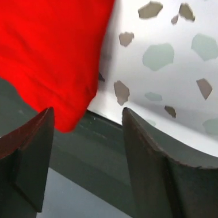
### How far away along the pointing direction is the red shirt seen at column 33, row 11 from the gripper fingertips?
Approximately 5.7 cm

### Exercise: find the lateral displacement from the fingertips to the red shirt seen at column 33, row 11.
Left by 3.8 cm

